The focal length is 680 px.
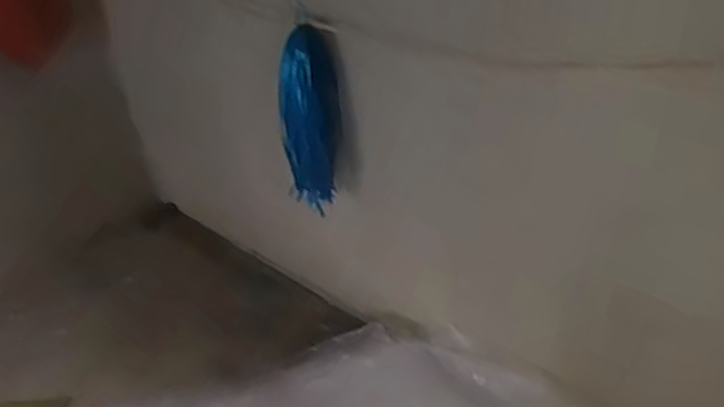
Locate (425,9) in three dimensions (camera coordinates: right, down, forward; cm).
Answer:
(12.7, -39.0, 136.1)

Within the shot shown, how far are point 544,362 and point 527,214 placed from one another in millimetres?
312

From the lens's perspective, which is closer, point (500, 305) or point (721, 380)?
point (721, 380)

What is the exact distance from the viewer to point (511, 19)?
139.6 centimetres

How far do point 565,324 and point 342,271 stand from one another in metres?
0.489

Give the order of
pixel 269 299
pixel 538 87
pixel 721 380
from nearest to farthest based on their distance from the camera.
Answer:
pixel 721 380 → pixel 538 87 → pixel 269 299

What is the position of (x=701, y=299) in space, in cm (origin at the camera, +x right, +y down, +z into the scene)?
(65.8, 18.7, 131.4)

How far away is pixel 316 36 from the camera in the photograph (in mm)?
1252

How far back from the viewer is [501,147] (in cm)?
145.9

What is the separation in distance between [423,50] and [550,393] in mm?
748

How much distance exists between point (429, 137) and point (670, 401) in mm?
708

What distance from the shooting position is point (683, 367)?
131.5 centimetres

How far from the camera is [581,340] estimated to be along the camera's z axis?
1389mm

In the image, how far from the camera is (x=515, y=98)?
4.723 ft

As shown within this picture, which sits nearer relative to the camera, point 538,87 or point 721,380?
point 721,380

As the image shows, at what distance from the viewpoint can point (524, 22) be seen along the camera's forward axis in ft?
4.603

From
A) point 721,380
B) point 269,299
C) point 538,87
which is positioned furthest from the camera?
point 269,299

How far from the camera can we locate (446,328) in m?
1.487

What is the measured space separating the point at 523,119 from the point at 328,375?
71.2 centimetres

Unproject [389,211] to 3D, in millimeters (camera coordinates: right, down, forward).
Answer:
(61, 18, 1473)

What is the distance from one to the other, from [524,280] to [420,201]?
0.283m

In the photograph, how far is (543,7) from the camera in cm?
141.0

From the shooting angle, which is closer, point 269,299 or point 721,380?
point 721,380
